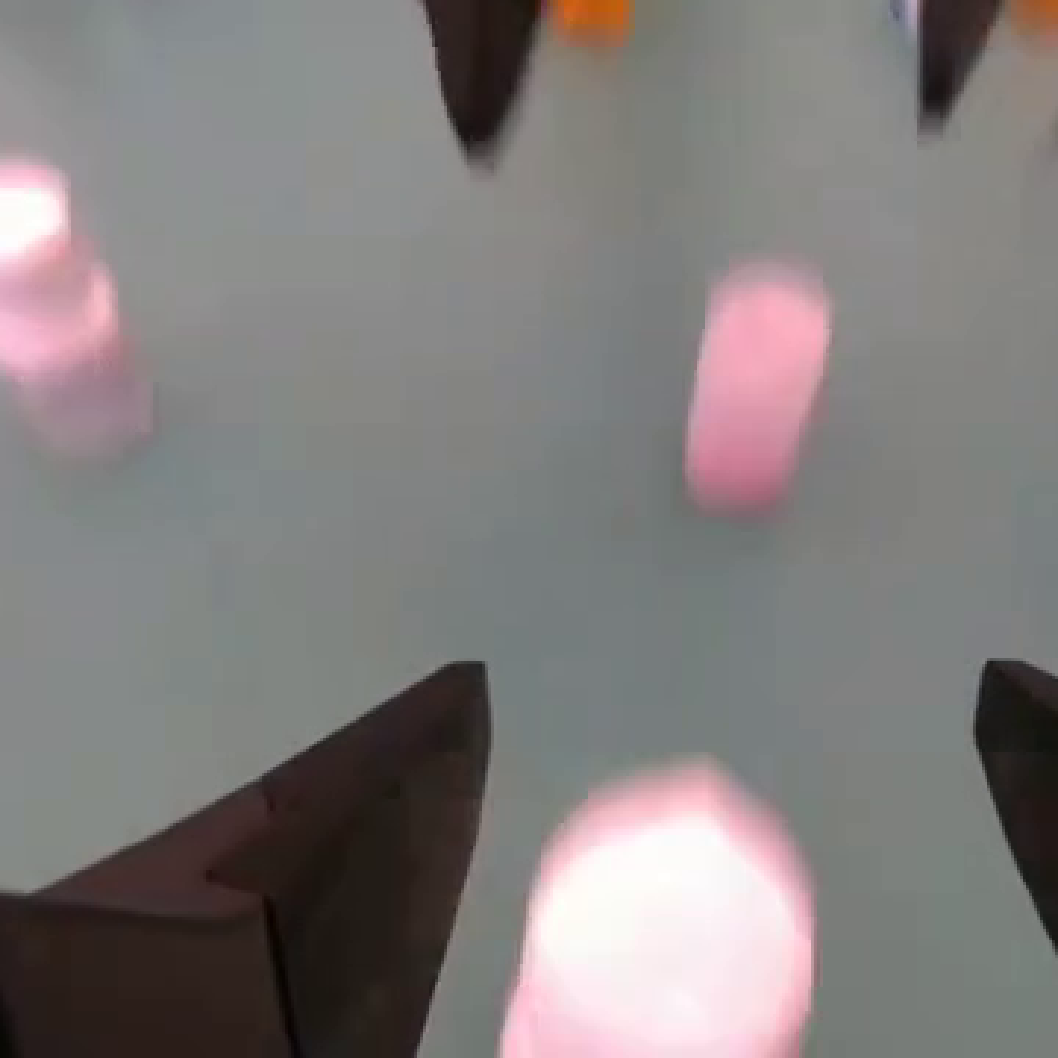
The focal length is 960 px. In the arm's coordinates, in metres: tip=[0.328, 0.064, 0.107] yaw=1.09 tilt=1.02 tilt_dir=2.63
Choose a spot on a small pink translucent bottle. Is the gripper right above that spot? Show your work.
Small pink translucent bottle: at (671, 950)
Going straight down, the gripper lands at: (660, 962)
Error right in the picture ≈ -0.005 m
Error up in the picture ≈ -0.019 m
Picture right, in the arm's axes = (cos(yaw), sin(yaw)) = (cos(1.09), sin(1.09)) = (0.462, 0.887)
Picture up, in the arm's axes = (-sin(yaw), cos(yaw)) = (-0.887, 0.462)
Move = error right · picture right + error up · picture up = -0.005 · (0.462, 0.887) + (-0.019) · (-0.887, 0.462) = (0.015, -0.013) m
Goal = tip + move = (0.328, 0.064) + (0.015, -0.013) = (0.343, 0.051) m
Length of the move = √(0.015² + (-0.013)²) = 0.01985 m
Lined up (within 0.02 m)? 0.01985 < 0.02, so yes
